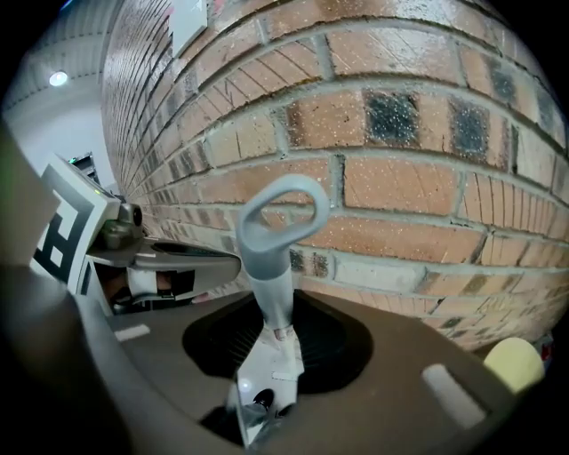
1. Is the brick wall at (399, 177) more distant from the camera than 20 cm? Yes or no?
No
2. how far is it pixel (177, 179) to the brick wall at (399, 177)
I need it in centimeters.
38.1 cm
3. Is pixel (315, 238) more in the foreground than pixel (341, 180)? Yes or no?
No
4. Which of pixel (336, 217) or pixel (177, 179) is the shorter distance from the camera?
Pixel (336, 217)
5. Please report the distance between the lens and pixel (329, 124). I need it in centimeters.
9.8 cm
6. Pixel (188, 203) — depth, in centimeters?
28.0 cm
